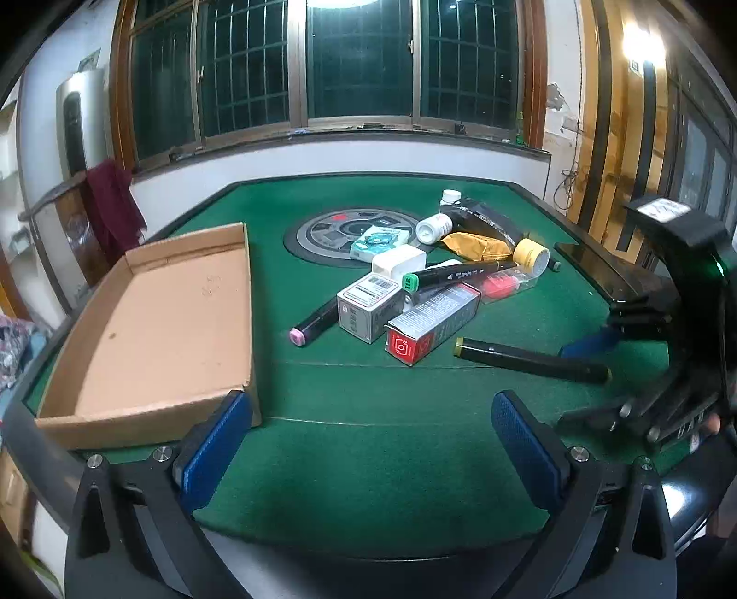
the white bottle at (x=433, y=228) range from camera: 14 inches
the yellow-capped tube at (x=530, y=256)/the empty cardboard tray at (x=151, y=318) closer to camera: the empty cardboard tray
camera-to-pink-capped marker at (x=312, y=323) distance: 9 inches
the empty cardboard tray at (x=151, y=318) → the white bottle at (x=433, y=228) length: 14 inches
the teal packet at (x=380, y=240) z distance from camera: 13 inches
measured depth of the black phone at (x=599, y=272): 13 inches
the green-capped marker at (x=456, y=274) distance to camera: 9 inches
